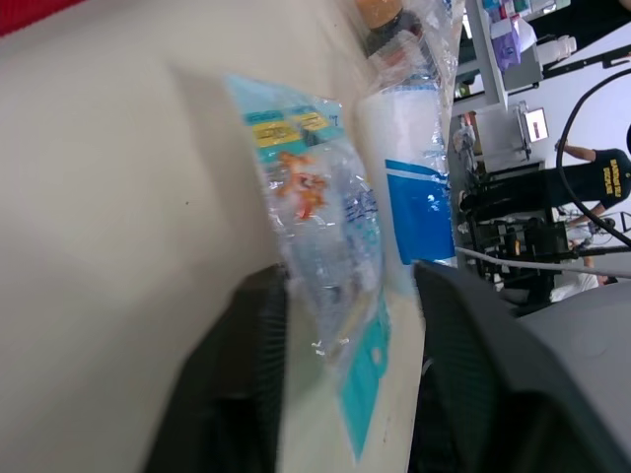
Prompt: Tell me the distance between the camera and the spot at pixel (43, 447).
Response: Approximately 2.6 in.

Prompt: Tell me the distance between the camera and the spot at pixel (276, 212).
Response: Approximately 4.0 in.

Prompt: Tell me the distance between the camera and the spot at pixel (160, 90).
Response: Approximately 3.7 in.

